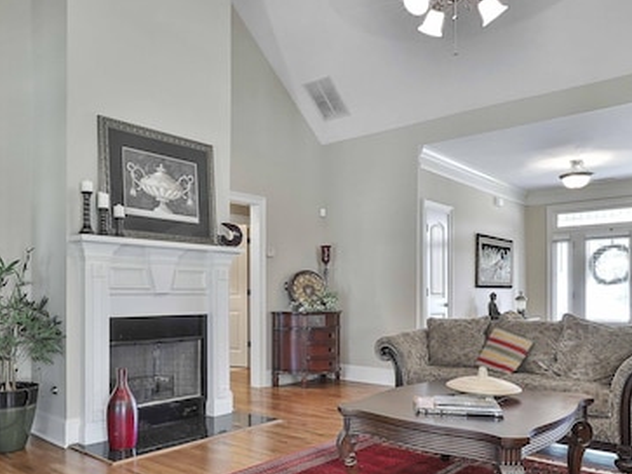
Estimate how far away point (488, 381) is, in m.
2.736
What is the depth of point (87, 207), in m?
3.609
